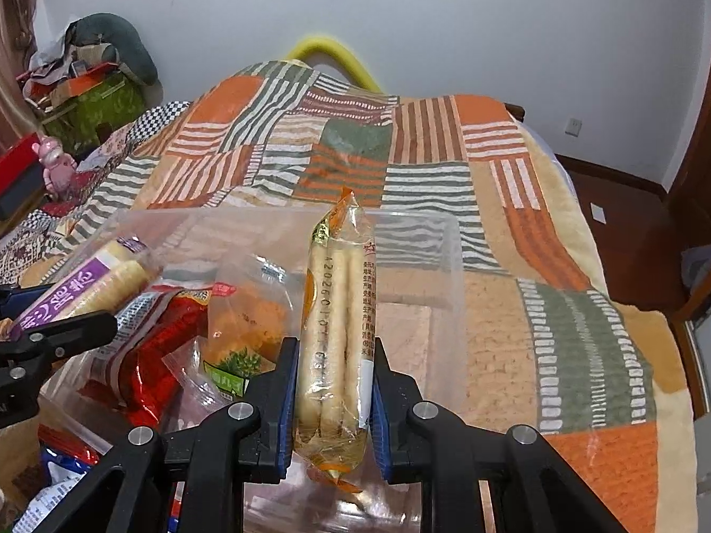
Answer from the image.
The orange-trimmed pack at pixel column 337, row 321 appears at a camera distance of 0.10 meters.
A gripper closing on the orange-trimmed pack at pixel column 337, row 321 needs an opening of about 0.02 meters.
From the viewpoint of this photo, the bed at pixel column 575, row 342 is 0.16 meters away.
